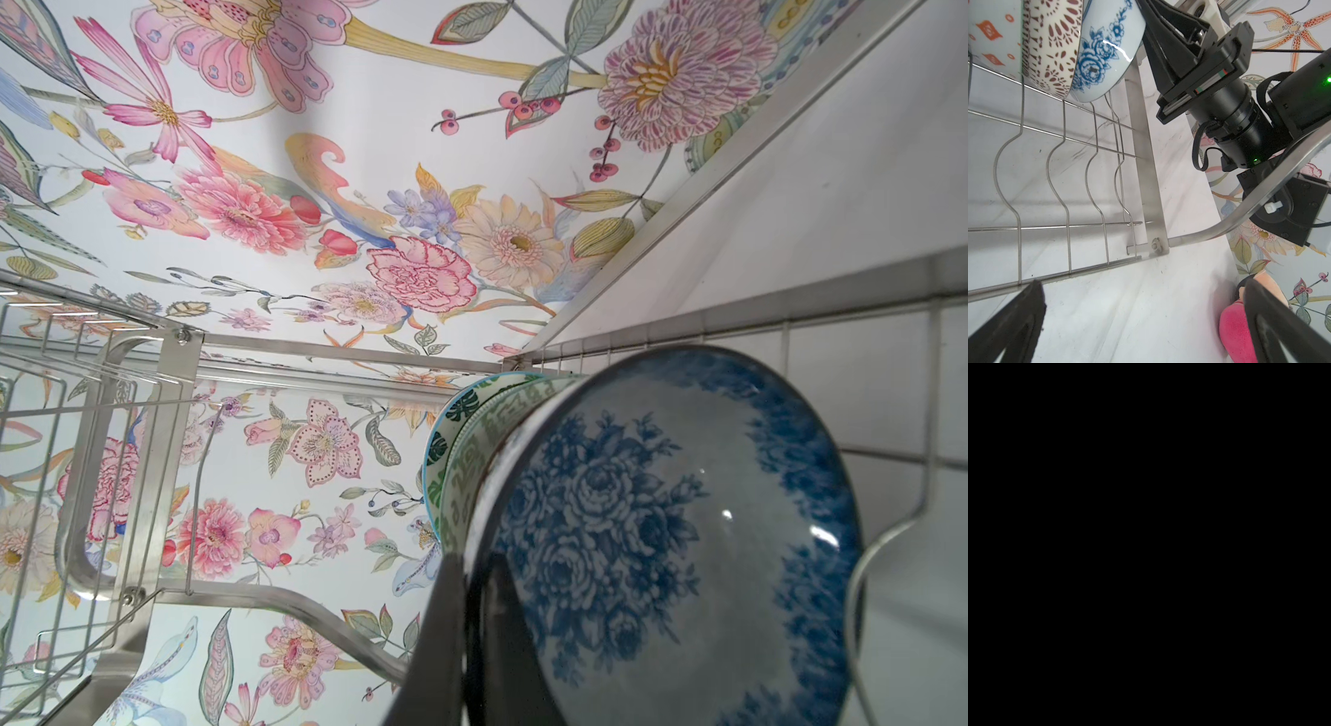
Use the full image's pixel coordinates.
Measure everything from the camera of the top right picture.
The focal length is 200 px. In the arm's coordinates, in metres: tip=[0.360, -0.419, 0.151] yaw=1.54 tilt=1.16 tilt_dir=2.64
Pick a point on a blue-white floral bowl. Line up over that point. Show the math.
Blue-white floral bowl: pixel (1102, 60)
Where the gripper would land: (1029, 294)
Error right in the image: about -0.022 m (as if seen from straight overhead; perspective puts the point's pixel right of the landing spot)
Error up in the image: about 0.162 m
Image right, in the arm's axes = (cos(yaw), sin(yaw)) = (cos(1.54), sin(1.54)) = (0.031, 1.000)
Image up, in the arm's axes = (-sin(yaw), cos(yaw)) = (-1.000, 0.031)
Move = error right * image right + error up * image up = -0.022 * (0.031, 1.000) + 0.162 * (-1.000, 0.031) = (-0.163, -0.017) m
Target = tip + move = (0.360, -0.419) + (-0.163, -0.017) = (0.197, -0.436) m
Length of the move = sqrt((-0.163)^2 + (-0.017)^2) = 0.164 m
Lined up already (within 0.02 m)? 0.164 >= 0.02, so no
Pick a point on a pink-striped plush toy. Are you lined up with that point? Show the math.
Pink-striped plush toy: pixel (1234, 327)
Where the gripper would land: (1029, 294)
Error right in the image: about 0.323 m
Error up in the image: about -0.048 m
Image right, in the arm's axes = (cos(yaw), sin(yaw)) = (cos(1.54), sin(1.54)) = (0.031, 1.000)
Image up, in the arm's axes = (-sin(yaw), cos(yaw)) = (-1.000, 0.031)
Move = error right * image right + error up * image up = 0.323 * (0.031, 1.000) + (-0.048) * (-1.000, 0.031) = (0.058, 0.322) m
Target = tip + move = (0.360, -0.419) + (0.058, 0.322) = (0.418, -0.097) m
Length of the move = sqrt(0.058^2 + 0.322^2) = 0.327 m
Lined up (within 0.02 m)? 0.327 >= 0.02, so no
